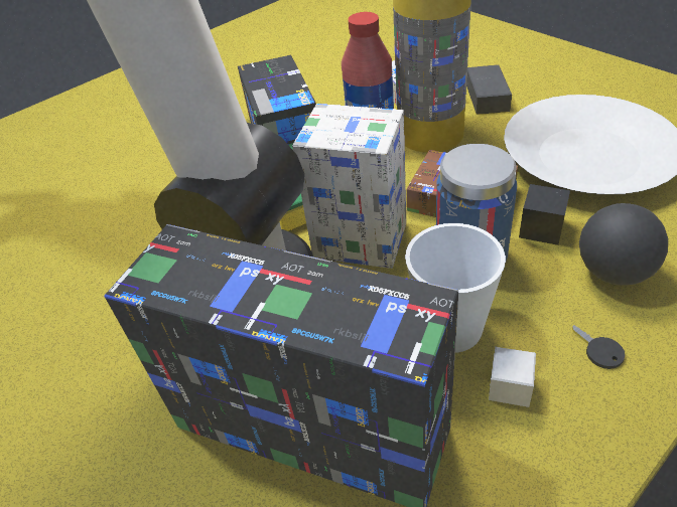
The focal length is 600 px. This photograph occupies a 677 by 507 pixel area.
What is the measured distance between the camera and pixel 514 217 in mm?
576

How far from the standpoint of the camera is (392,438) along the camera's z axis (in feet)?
1.089

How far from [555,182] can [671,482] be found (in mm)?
808

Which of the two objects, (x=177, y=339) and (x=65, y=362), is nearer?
(x=177, y=339)

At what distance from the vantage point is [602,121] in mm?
661

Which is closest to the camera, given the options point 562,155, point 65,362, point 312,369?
point 312,369

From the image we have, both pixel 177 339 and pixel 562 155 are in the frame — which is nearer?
pixel 177 339

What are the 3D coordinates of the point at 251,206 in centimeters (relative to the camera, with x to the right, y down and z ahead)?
(-6.1, -3.3, 42.3)

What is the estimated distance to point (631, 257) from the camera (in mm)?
459

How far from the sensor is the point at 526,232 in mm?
549

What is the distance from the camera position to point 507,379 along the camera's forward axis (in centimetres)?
41.6

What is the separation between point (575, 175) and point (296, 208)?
28.6 centimetres

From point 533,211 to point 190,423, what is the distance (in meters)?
0.334

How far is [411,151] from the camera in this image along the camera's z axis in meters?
0.671

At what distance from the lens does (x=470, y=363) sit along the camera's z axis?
1.519ft

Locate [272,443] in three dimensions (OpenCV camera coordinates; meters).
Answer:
(-0.044, 0.126, 0.402)

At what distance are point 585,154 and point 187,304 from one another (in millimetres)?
473

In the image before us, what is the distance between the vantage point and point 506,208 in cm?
47.3

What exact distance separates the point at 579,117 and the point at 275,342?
20.15 inches

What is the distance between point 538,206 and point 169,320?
1.124 feet

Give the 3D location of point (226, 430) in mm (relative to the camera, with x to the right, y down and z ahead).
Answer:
(-77, 121, 417)

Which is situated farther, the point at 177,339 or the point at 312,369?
the point at 177,339

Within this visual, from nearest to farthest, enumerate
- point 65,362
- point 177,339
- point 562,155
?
1. point 177,339
2. point 65,362
3. point 562,155
